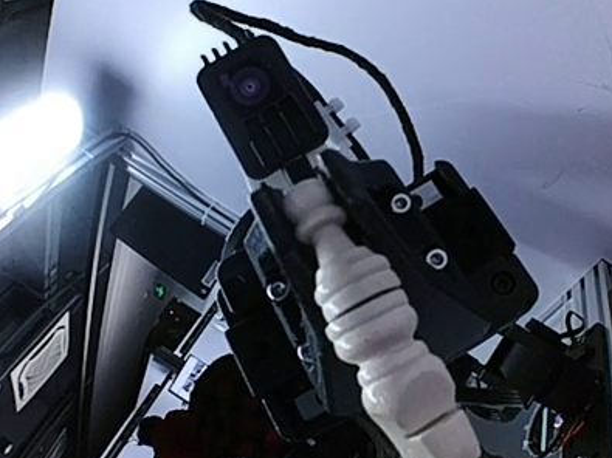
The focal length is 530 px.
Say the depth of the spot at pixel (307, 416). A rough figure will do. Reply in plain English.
Its depth is about 18 cm.
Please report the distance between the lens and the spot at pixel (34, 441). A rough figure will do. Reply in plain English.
The camera is 451 cm from the spot at pixel (34, 441).
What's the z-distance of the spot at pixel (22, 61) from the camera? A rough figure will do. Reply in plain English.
Looks like 245 cm.
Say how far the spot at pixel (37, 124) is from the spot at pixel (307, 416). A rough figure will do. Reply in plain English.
About 67 cm, straight-line.
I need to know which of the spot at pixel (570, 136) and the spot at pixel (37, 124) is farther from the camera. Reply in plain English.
The spot at pixel (37, 124) is deeper.
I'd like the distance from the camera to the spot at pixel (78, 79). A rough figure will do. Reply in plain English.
I'd say 81 cm.
